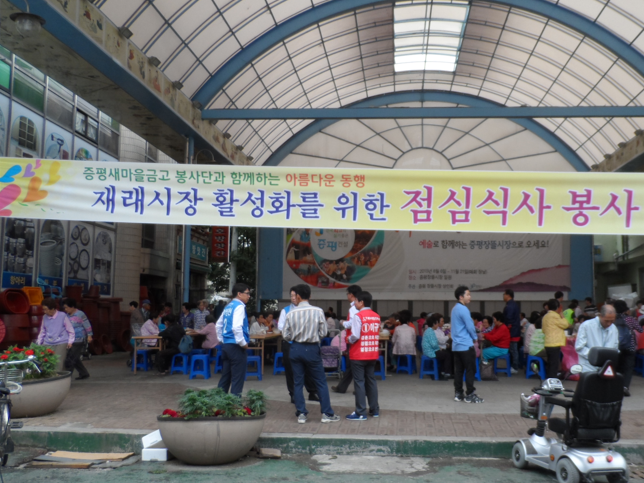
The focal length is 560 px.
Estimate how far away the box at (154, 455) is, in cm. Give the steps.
Edges: (141, 454), (170, 454)
Actual size ≈ 31.2 cm
Size in pixels = 170 - 141 = 29 px
Depth = focal length * actual size / size in pixels = 560 * 31.2 / 29 = 602.5 cm
